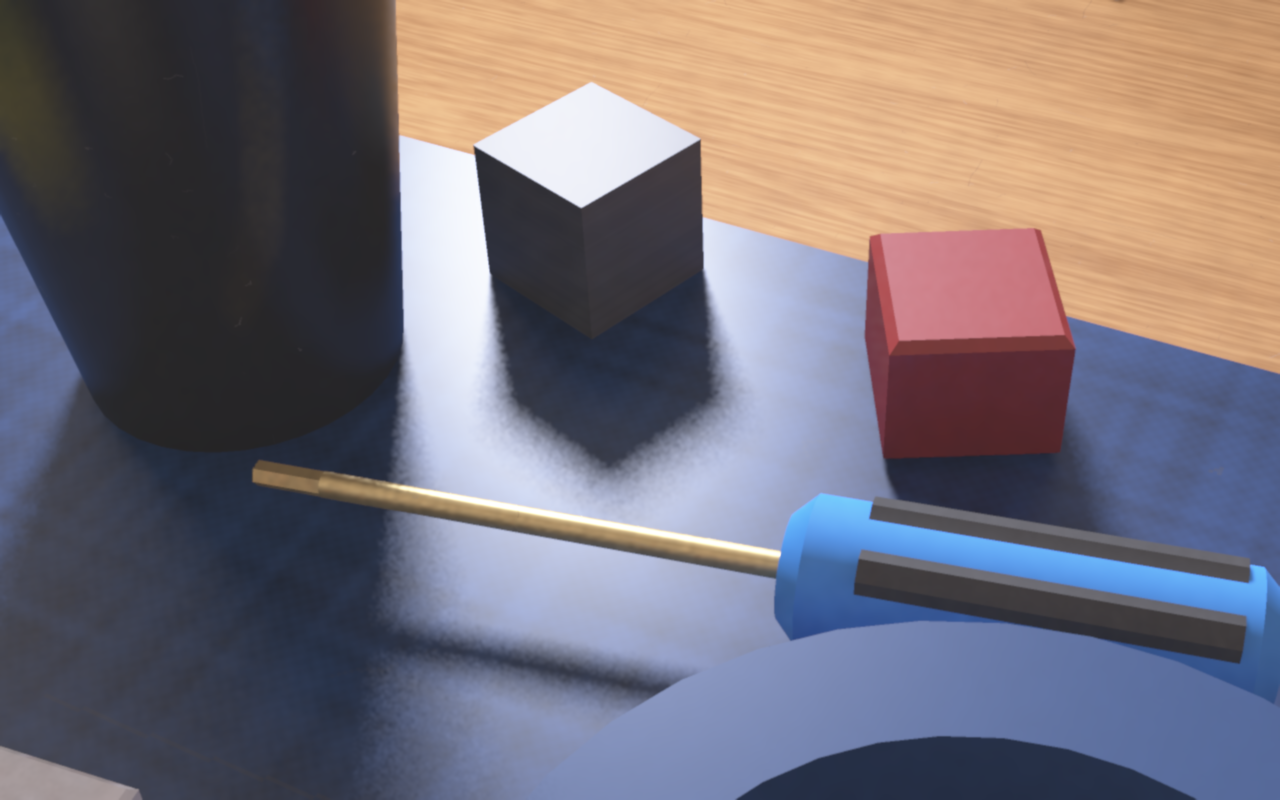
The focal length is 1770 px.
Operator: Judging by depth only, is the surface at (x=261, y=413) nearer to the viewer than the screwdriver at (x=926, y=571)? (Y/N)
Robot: N
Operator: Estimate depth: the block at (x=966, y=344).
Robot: Approximately 239 mm.
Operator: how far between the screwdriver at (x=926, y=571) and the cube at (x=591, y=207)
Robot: 83 mm
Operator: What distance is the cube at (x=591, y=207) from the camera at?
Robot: Maybe 262 mm.
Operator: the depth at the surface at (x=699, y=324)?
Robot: It's roughly 279 mm from the lens.
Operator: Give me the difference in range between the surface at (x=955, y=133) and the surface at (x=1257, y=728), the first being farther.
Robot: by 1292 mm
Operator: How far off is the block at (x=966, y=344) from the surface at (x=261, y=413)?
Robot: Just about 101 mm.
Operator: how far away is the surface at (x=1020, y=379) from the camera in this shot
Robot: About 242 mm.
